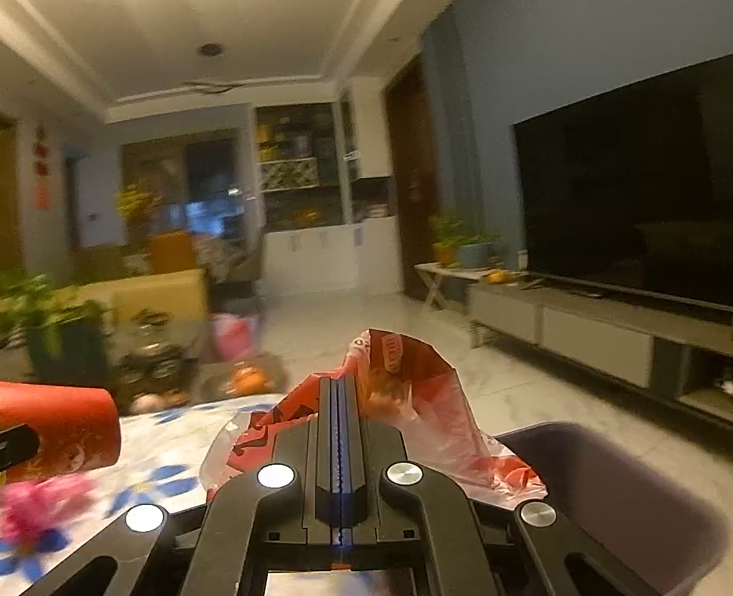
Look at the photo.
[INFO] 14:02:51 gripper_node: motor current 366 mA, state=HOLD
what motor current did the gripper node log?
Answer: 366 mA
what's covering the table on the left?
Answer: White cloth with blue flower pattern
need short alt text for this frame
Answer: Gripper with red plastic bag in a living room
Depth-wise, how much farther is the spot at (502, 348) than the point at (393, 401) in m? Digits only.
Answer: 2.30
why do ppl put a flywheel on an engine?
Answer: It stores rotational energy to smooth out the speed between power strokes.
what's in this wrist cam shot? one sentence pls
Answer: A black gripper holds up a crumpled red and clear plastic bag next to a bin, with a living room and a large TV in the background.
